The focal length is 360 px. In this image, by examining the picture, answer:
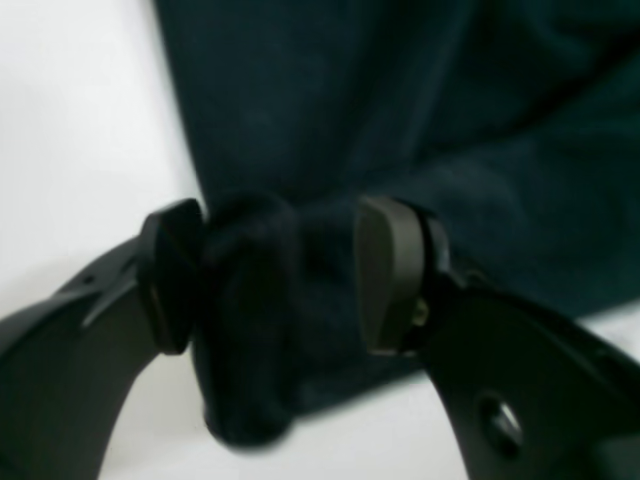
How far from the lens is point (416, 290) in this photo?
8.3cm

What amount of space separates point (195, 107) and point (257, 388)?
13.2cm

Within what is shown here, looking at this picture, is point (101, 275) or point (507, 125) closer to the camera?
point (101, 275)

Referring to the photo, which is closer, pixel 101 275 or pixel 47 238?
pixel 101 275

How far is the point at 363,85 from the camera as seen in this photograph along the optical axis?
0.156 m

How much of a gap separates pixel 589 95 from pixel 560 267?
80mm

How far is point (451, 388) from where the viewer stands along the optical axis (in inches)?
3.28

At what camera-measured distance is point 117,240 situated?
17.8 cm

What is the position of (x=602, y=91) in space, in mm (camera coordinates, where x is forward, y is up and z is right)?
(175, 68, 128)

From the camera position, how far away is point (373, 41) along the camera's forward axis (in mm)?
154

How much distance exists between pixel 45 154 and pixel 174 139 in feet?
0.230

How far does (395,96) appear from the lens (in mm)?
156

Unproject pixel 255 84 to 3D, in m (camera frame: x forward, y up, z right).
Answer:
(0.151, 0.066, -0.027)

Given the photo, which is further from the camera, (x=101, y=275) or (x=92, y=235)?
(x=92, y=235)

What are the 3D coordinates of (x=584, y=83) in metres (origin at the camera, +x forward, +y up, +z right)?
(0.174, 0.071, 0.119)

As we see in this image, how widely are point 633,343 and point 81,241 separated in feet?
0.893

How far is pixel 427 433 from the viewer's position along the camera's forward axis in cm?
19.0

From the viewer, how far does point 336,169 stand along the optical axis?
15.9 centimetres

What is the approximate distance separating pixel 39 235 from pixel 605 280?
0.886ft

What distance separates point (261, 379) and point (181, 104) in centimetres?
13.3

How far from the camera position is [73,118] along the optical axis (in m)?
0.171
